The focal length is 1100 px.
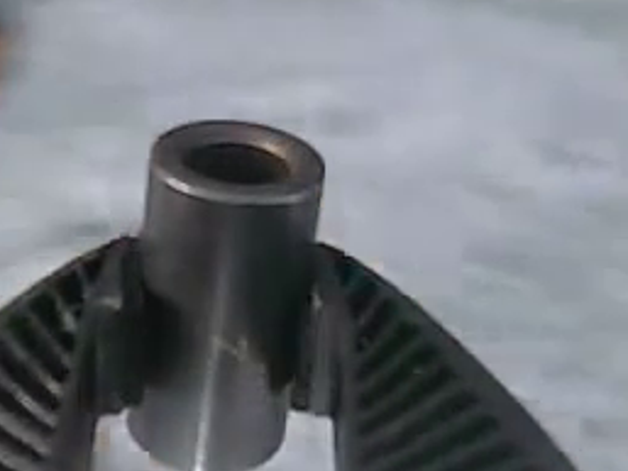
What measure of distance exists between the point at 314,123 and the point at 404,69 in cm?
1.9

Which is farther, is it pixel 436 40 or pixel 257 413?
pixel 436 40

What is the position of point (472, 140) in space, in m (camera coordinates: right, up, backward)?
(0.028, 0.017, -0.196)

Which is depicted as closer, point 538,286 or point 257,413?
point 257,413

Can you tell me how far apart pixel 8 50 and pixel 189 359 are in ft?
0.34

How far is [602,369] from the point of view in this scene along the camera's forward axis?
204 millimetres

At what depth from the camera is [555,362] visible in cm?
20.5

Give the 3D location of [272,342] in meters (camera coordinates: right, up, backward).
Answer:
(-0.004, -0.011, -0.118)

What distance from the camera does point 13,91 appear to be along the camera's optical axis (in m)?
0.20

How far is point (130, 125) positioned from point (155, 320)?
0.293ft

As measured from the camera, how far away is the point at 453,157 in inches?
7.76

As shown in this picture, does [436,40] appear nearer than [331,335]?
No

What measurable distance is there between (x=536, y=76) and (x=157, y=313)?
9.9 centimetres

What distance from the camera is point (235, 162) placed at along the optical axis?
0.387 feet

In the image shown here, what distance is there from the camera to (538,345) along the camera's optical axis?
204 millimetres

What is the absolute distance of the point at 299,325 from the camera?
121mm

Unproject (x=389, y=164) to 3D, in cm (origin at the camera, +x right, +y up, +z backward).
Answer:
(1.4, 1.3, -19.8)

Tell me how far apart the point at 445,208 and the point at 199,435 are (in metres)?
0.09

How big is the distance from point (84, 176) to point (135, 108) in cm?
1.6

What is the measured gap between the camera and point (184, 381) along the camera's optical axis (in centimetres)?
11.9

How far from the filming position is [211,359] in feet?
0.38
